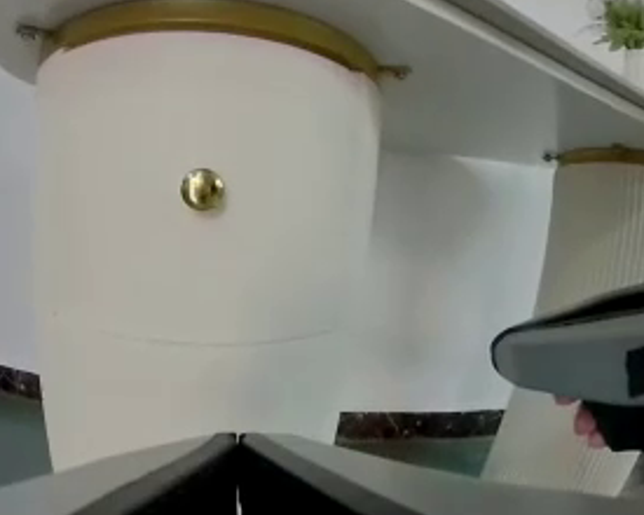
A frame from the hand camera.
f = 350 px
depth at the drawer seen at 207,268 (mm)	235
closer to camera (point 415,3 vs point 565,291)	point 415,3
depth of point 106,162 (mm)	212
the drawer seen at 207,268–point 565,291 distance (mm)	609
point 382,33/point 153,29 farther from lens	point 382,33
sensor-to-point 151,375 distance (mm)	238
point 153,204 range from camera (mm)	217
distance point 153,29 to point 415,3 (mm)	182
